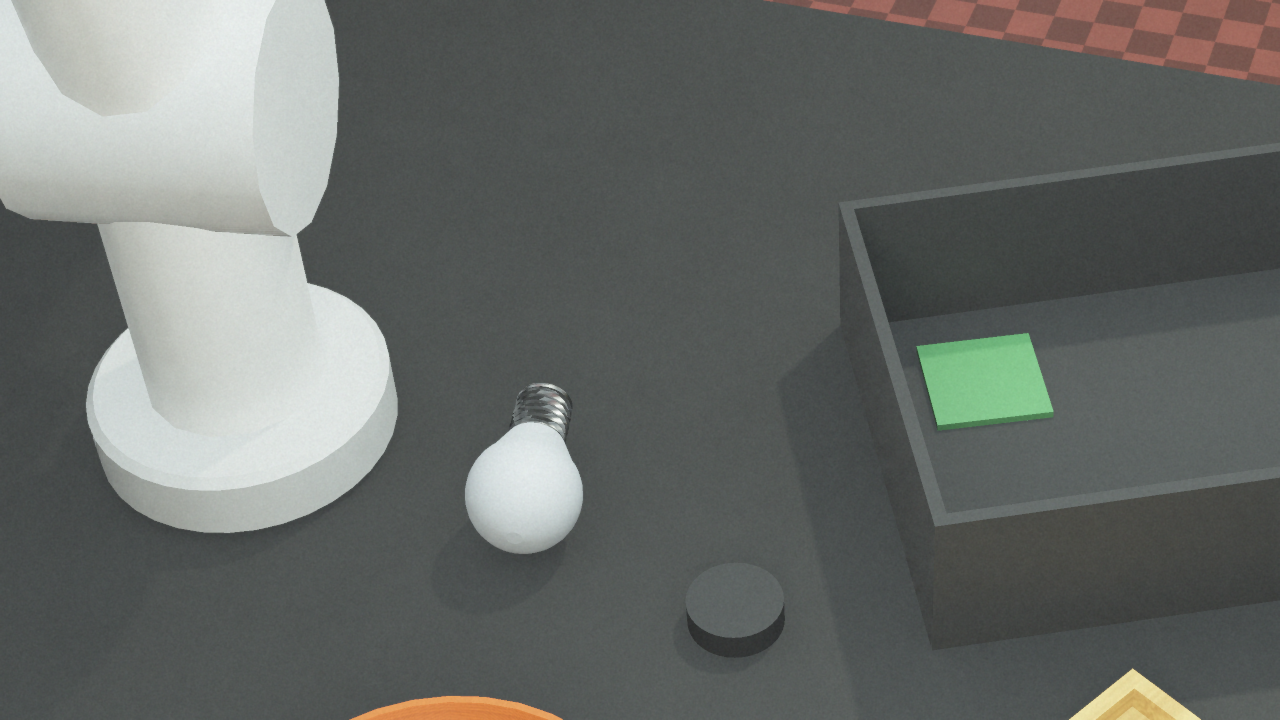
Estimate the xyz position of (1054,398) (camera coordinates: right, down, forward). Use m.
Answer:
(0.186, 0.017, 1.055)

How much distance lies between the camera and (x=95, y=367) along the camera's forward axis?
1119 mm

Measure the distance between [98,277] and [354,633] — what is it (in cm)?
28.1

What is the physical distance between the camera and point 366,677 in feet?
3.18

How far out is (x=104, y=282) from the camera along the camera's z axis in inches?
45.83

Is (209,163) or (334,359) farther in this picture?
(334,359)

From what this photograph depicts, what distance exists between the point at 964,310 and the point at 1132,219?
0.09 metres

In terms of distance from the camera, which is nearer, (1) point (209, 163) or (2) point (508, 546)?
(1) point (209, 163)

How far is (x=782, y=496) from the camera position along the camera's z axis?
1.03 meters

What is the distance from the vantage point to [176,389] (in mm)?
1015

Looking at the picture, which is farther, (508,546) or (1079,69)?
(1079,69)

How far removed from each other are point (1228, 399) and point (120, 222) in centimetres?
48.9

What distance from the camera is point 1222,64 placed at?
90.22 inches

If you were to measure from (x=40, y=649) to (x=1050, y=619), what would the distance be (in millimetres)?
423

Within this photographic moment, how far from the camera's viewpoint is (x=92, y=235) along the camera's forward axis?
1.19m

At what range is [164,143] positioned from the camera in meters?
0.90

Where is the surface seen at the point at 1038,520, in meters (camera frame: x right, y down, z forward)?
(0.155, 0.062, 0.913)
